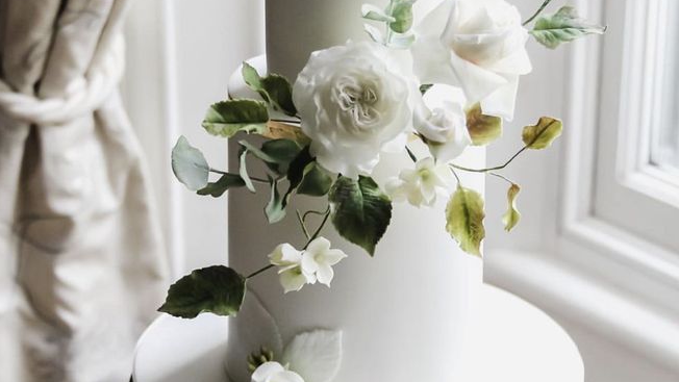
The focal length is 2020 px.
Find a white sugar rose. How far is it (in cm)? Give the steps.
Position in the image: (354, 104)
Endpoints: (334, 171), (372, 43)
Size in pixels = √((372 − 334)² + (171 − 43)²) = 134 px
Actual size ≈ 8.0 cm
Depth = focal length × actual size ÷ size in pixels = 2020 × 8.0 ÷ 134 = 120.6 cm
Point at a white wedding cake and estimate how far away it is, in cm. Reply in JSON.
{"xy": [413, 251], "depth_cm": 131.4}
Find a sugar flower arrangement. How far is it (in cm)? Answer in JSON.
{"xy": [385, 115], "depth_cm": 121.6}
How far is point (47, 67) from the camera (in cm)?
171.6
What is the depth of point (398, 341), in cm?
132.9
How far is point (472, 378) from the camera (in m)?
1.370
